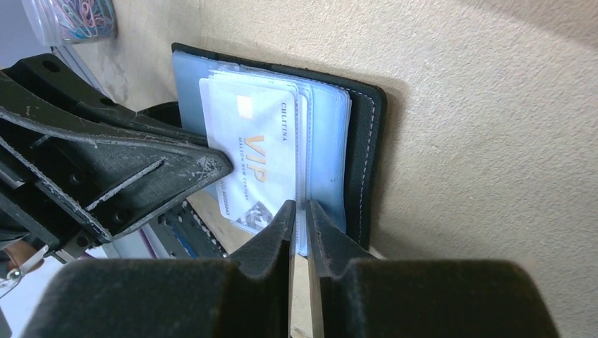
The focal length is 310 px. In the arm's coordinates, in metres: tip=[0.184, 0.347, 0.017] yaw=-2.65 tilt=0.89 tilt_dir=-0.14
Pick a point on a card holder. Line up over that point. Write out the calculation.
Card holder: pixel (368, 96)
Going straight down, the gripper lands at: (305, 203)
Error right in the picture ≈ 0.031 m
Error up in the picture ≈ 0.055 m
Picture right, in the arm's axes = (cos(yaw), sin(yaw)) = (cos(-2.65), sin(-2.65)) = (-0.882, -0.472)
Picture up, in the arm's axes = (-sin(yaw), cos(yaw)) = (0.472, -0.882)
Move = error right × picture right + error up × picture up = 0.031 × (-0.882, -0.472) + 0.055 × (0.472, -0.882) = (-0.001, -0.063) m
Target = tip + move = (0.184, 0.347) + (-0.001, -0.063) = (0.183, 0.284) m
Distance to move = √((-0.001)² + (-0.063)²) = 0.063 m
Lined up already (within 0.02 m)? 0.063 ≥ 0.02, so no
